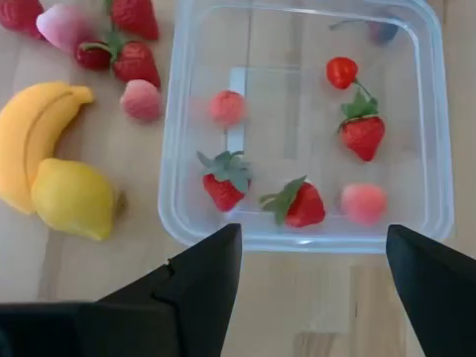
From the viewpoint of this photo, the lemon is 201 millimetres away.
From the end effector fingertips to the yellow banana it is 213 millimetres.
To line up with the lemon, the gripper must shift left.
